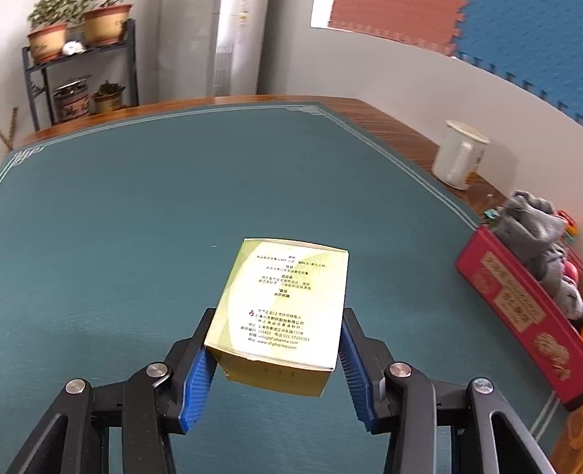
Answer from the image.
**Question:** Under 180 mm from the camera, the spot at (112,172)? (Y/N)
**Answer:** N.

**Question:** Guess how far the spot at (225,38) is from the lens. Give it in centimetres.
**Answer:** 102.0 cm.

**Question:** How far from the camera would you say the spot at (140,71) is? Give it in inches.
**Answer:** 51.4 in.

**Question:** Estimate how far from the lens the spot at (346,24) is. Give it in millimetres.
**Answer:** 803 mm.

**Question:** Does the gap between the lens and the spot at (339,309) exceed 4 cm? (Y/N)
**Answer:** Y.

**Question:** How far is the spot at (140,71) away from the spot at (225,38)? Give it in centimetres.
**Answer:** 66.3 cm.

